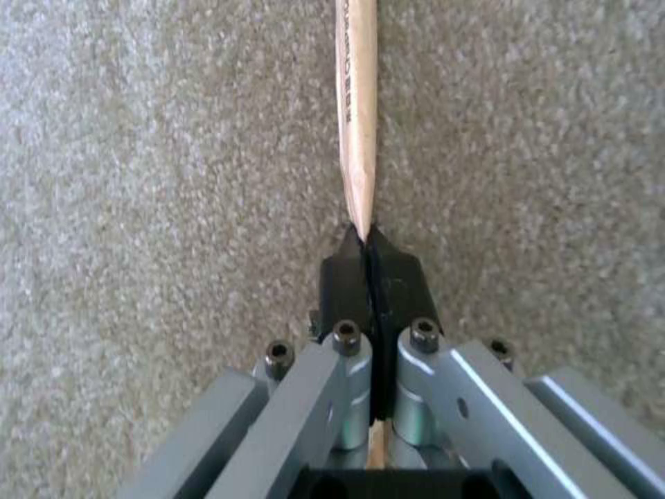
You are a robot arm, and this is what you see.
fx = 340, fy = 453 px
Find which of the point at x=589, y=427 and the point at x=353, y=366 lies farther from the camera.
the point at x=353, y=366
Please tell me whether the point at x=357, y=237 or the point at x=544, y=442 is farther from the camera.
the point at x=357, y=237
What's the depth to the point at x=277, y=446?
around 0.061 m
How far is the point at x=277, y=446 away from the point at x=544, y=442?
around 0.048 m
